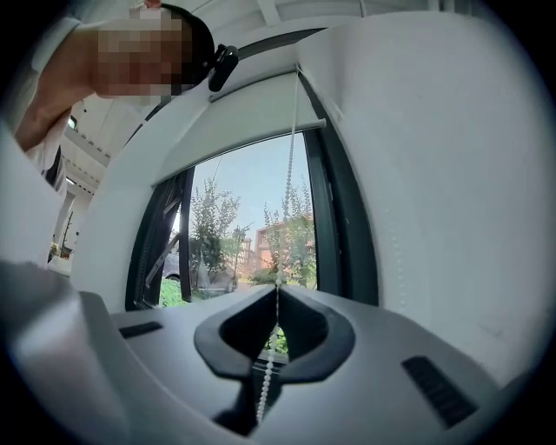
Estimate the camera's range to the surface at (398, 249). 10.6 centimetres
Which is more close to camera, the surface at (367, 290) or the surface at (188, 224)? the surface at (367, 290)
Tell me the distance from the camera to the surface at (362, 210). 19.1 centimetres
